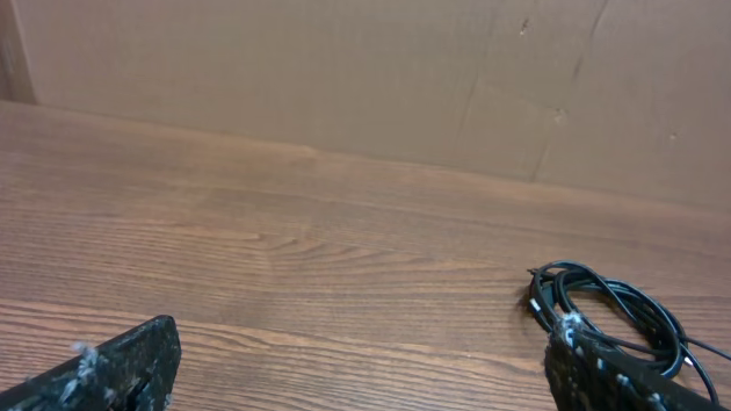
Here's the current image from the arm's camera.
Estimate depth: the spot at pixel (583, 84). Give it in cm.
56.7 centimeters
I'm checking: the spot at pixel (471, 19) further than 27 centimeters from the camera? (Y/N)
Y
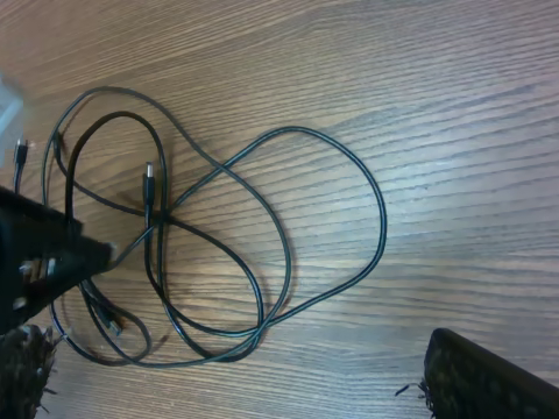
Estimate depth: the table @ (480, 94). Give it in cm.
29.6 centimeters
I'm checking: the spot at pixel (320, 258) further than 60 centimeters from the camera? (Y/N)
N
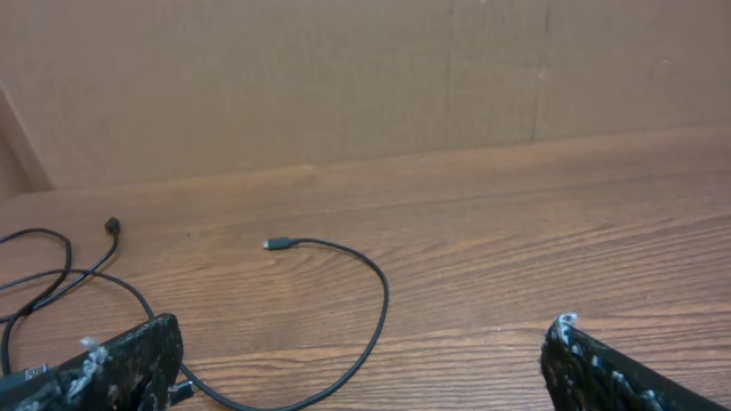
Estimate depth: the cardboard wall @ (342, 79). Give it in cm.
56.3 centimeters
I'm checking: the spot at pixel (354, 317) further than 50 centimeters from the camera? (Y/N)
N
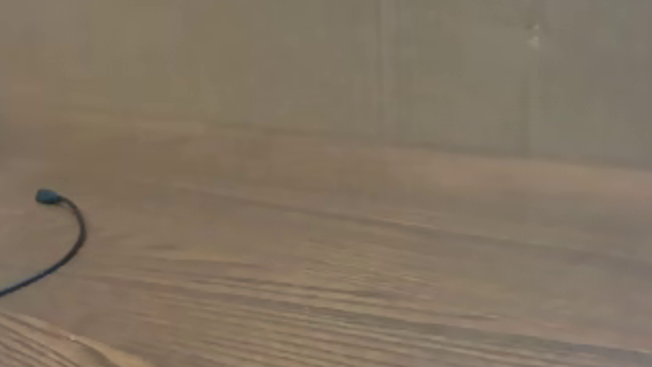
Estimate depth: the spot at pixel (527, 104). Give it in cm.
62.3 centimeters
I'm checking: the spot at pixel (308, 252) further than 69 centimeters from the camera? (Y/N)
N
